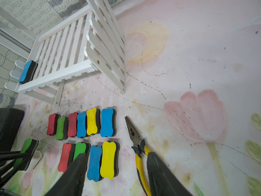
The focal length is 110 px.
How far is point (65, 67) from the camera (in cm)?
26.4
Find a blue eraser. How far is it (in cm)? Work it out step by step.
Pixel: (25, 71)
Endpoints: (23, 83), (33, 61)
Size in pixels = √((33 − 23)² + (83 − 61)²) = 24 px
Real size ≈ 7.0 cm
Depth = focal length × real size / size in pixels = 110 × 7.0 / 24 = 32.1 cm
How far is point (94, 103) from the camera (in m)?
0.360
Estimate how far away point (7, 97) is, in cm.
65.4
